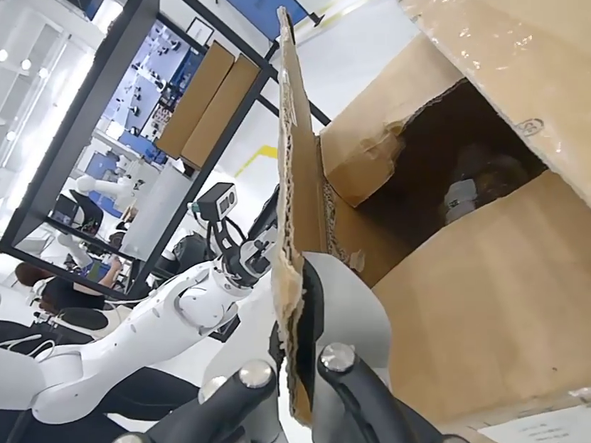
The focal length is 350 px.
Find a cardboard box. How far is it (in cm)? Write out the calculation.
Position in the image: (242, 74)
Opposite edges: (188, 162), (250, 61)
Size in the image = sqrt((250 - 188)^2 + (162 - 61)^2) = 119 px
Actual size: about 29.4 cm
Depth = focal length * actual size / size in the image = 350 * 29.4 / 119 = 86.5 cm
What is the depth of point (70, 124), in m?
0.77
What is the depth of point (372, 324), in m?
0.10
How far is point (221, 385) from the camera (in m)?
0.08
